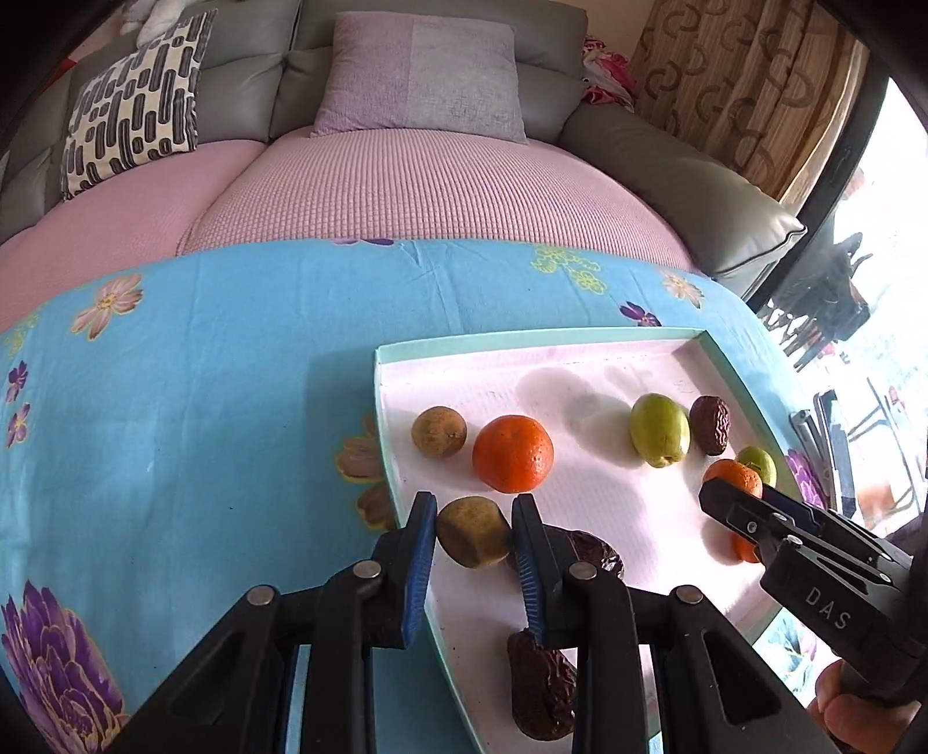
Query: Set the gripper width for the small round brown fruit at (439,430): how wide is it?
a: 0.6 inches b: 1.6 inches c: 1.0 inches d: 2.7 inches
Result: c
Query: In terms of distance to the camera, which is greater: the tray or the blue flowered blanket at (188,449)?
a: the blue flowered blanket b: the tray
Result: b
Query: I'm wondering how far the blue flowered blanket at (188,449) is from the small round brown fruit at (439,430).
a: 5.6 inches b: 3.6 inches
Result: a
